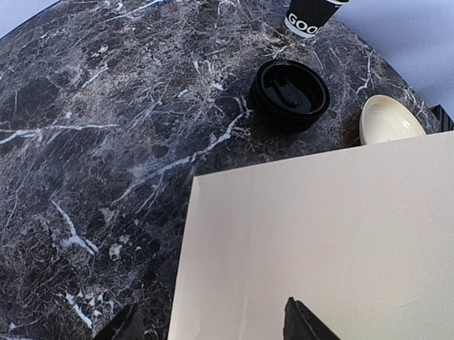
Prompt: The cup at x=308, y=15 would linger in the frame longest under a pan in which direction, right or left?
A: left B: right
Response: B: right

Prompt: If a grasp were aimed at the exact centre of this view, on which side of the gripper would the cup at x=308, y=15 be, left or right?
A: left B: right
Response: B: right

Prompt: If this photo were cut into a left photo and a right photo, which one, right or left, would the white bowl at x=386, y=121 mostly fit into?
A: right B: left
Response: A: right

